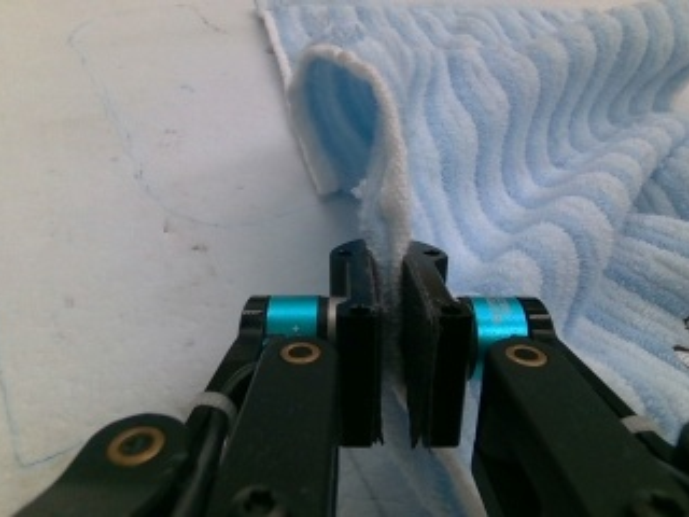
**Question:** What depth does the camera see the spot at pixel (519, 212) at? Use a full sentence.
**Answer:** Seen from the camera, the spot at pixel (519, 212) lies at a depth of 18.0 cm.

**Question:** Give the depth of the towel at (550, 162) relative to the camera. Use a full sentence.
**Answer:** Measured from the camera, the towel at (550, 162) is 19.8 cm away.

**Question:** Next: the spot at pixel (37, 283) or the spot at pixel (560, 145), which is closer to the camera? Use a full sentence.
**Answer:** Out of the spot at pixel (37, 283) and the spot at pixel (560, 145), closest to the camera is the spot at pixel (37, 283).

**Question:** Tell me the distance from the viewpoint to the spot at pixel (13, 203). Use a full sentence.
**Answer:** In camera coordinates, the spot at pixel (13, 203) has a depth of 15.7 cm.

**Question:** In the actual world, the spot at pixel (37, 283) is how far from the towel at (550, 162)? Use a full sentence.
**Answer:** The distance separating the spot at pixel (37, 283) and the towel at (550, 162) is roughly 19.5 cm.

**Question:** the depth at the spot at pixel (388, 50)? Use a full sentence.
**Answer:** The distance between the lens and the spot at pixel (388, 50) is 17.3 cm.

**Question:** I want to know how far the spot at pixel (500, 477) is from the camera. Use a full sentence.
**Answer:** By my estimate, the spot at pixel (500, 477) is 7.0 cm from the camera.

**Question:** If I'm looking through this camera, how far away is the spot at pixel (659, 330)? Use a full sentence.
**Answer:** The distance between the camera and the spot at pixel (659, 330) comes out to 14.9 cm.

